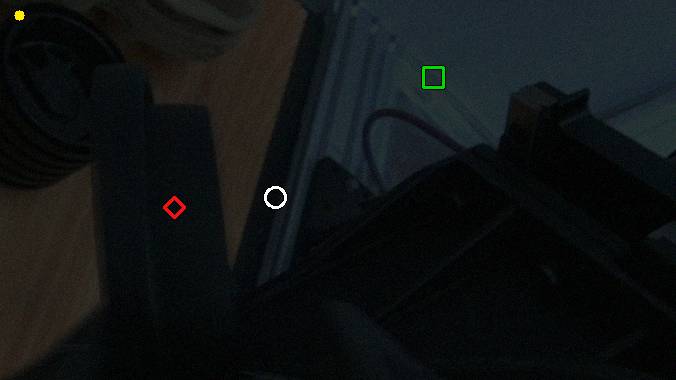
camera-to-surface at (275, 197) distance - 603 mm
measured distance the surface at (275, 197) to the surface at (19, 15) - 272 mm
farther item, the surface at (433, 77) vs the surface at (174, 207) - The surface at (433, 77)
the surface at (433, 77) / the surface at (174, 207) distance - 719 mm
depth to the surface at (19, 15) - 377 mm
